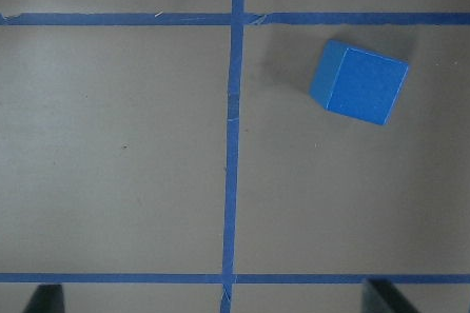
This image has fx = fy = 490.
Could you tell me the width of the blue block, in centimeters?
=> 6.3
